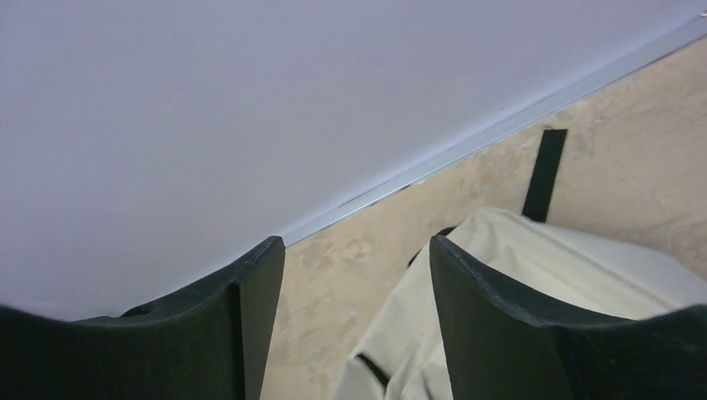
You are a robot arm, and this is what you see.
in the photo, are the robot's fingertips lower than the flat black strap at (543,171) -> Yes.
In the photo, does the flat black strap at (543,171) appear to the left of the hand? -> no
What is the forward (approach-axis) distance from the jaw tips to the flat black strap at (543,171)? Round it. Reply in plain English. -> 20 cm.
